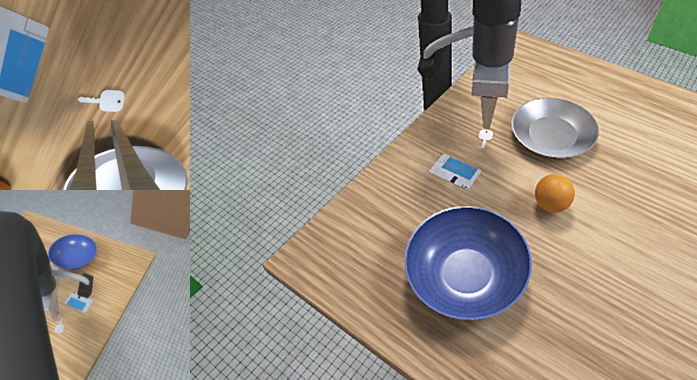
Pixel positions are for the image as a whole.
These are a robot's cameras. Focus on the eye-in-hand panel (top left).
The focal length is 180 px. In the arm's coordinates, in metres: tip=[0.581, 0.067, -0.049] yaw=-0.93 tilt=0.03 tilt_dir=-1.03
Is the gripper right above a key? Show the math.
Key: at (107, 100)
Going straight down, the gripper lands at: (97, 101)
Error right in the image: about 0.011 m
Error up in the image: about 0.002 m
Image right, in the arm's axes = (cos(yaw), sin(yaw)) = (cos(-0.93), sin(-0.93)) = (0.598, -0.802)
Image up, in the arm's axes = (-sin(yaw), cos(yaw)) = (0.802, 0.598)
Move = error right * image right + error up * image up = 0.011 * (0.598, -0.802) + 0.002 * (0.802, 0.598) = (0.008, -0.008) m
New position = tip + move = (0.581, 0.067) + (0.008, -0.008) = (0.589, 0.059) m
Distance to move = sqrt(0.008^2 + (-0.008)^2) = 0.011 m
Lined up (within 0.02 m)? 0.011 < 0.02, so yes
